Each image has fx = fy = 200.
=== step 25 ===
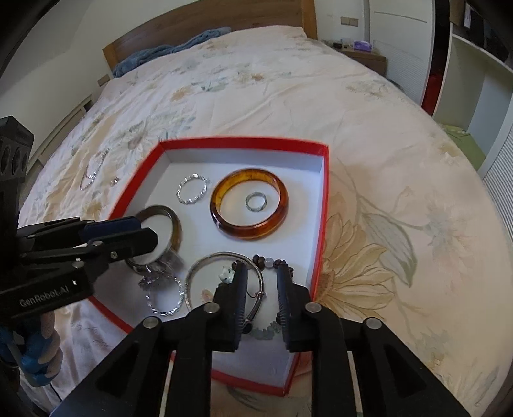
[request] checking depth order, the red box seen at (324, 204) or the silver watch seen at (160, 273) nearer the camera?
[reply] The red box is nearer the lens.
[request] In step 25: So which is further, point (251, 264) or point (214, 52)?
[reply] I think point (214, 52).
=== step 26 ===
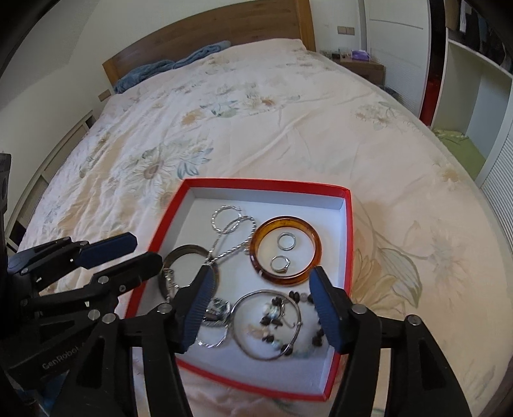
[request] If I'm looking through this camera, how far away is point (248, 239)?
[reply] It's roughly 22.3 cm from the lens.
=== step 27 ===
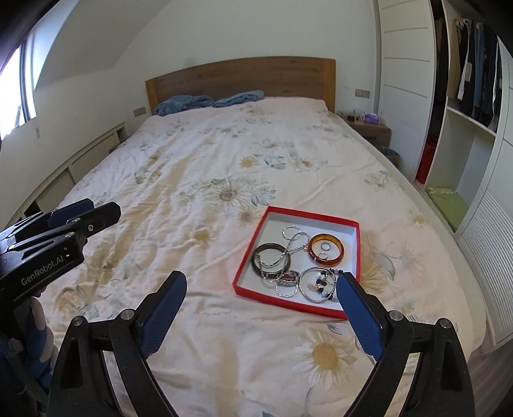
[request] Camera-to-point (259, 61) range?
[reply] Depth: 145.6 cm.
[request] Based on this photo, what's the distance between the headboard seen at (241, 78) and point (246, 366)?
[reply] I get 195.4 cm.
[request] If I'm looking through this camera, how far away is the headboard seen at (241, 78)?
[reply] I'd estimate 155.5 cm.
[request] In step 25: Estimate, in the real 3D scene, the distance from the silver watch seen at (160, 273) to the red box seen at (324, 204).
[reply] 15.6 cm
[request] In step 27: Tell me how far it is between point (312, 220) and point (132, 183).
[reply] I get 67.0 cm.
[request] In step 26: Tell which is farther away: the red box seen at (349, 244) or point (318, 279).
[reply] The red box seen at (349, 244) is deeper.
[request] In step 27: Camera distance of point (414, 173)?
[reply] 120.3 cm, roughly.
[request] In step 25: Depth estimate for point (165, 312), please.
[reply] I'd say 14.6 cm.
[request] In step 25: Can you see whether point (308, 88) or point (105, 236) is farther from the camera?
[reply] Point (308, 88), by depth.
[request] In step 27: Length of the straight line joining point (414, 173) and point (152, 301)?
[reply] approx 175.2 cm
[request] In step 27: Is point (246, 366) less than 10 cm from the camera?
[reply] No
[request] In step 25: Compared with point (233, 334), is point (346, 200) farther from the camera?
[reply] Yes
